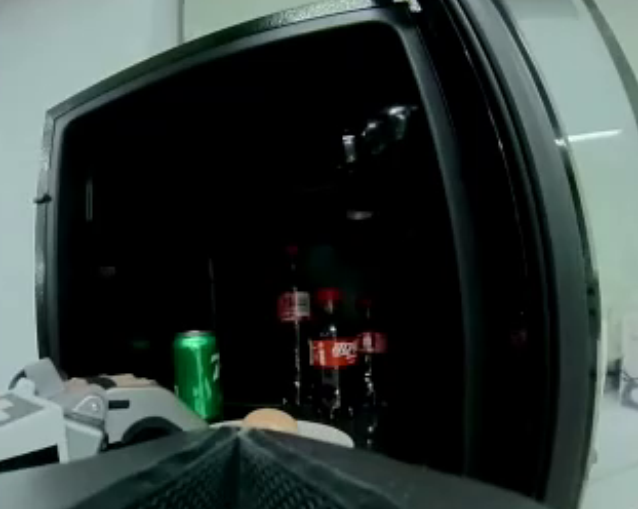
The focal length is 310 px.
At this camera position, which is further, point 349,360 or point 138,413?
point 349,360

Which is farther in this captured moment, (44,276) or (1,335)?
(1,335)

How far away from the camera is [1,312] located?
0.72m

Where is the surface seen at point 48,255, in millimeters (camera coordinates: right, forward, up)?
(-253, 222, 2)

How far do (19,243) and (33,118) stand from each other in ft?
1.66

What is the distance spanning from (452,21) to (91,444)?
323 millimetres

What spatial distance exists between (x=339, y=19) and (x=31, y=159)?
119.0 cm

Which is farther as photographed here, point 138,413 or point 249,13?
point 249,13

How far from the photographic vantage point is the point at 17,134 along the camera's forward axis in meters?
0.81

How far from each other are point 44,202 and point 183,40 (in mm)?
1122

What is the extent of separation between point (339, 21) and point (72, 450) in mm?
334

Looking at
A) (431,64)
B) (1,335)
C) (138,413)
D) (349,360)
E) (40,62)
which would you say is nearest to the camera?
(138,413)

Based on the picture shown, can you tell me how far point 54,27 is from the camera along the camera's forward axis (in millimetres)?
873

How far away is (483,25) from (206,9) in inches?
51.85

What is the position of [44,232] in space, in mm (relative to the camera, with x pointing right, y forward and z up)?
(-262, 225, 25)

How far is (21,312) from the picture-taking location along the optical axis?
72.1 centimetres

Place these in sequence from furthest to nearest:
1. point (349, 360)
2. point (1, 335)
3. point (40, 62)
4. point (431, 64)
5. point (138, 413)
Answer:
1. point (40, 62)
2. point (1, 335)
3. point (349, 360)
4. point (431, 64)
5. point (138, 413)

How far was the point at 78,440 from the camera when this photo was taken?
11.2 centimetres

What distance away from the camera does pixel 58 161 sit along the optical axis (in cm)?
23.5

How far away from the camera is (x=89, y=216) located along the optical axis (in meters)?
0.27

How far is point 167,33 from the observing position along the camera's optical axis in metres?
0.91

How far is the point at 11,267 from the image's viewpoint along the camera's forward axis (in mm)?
740

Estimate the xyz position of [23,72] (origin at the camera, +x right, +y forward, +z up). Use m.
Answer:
(-1.213, 0.853, 0.840)
